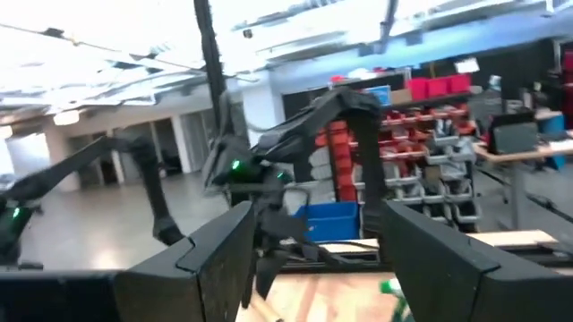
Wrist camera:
Which one is closer up, the surface at (568, 84) or the surface at (9, 164)?
the surface at (568, 84)

Depth to the surface at (551, 58), please. (in centimetres) Round it.
around 407cm

checking depth order, the surface at (281, 173) or the surface at (34, 118) nearer the camera?
the surface at (281, 173)

the depth at the surface at (238, 179) (centimetres)? Round it.
around 42cm

Need depth of the surface at (471, 15) from the camera. (in centimetres) Round it.
around 439cm

Work out how far the surface at (9, 164) is from the surface at (34, 118). (in centimetres) Round it.
around 83cm

What's the straight distance from the surface at (551, 58) over to the surface at (238, 179) (centimetres)? Round it.
around 550cm

